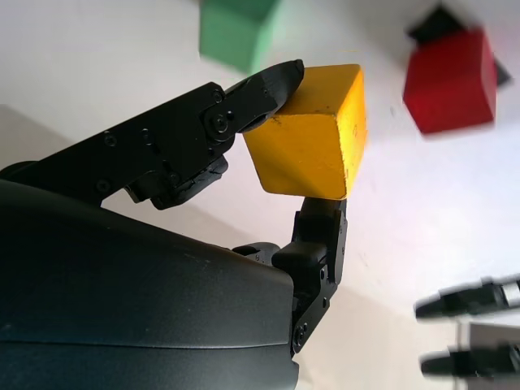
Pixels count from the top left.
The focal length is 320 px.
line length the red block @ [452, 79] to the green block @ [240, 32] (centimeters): 14
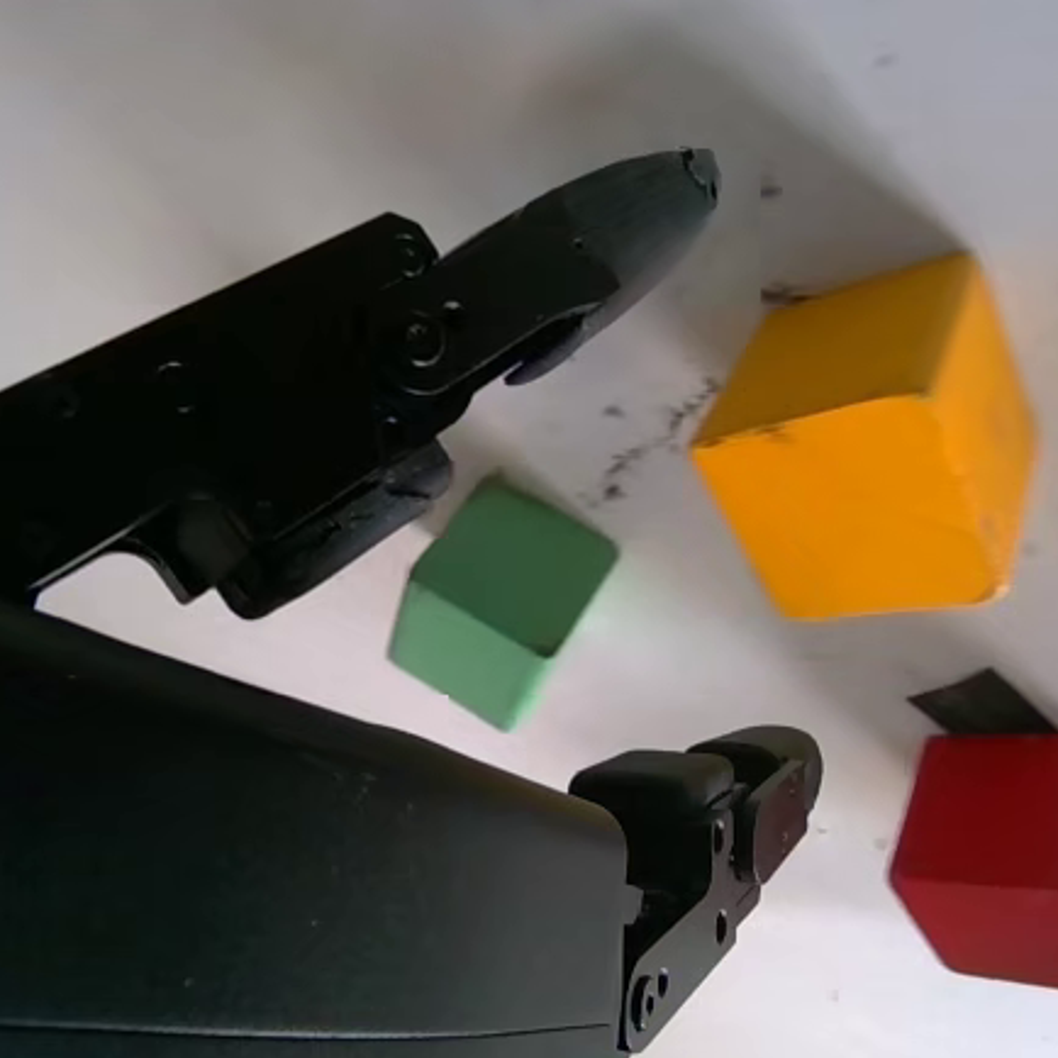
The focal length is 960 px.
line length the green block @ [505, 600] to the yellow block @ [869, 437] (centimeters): 12
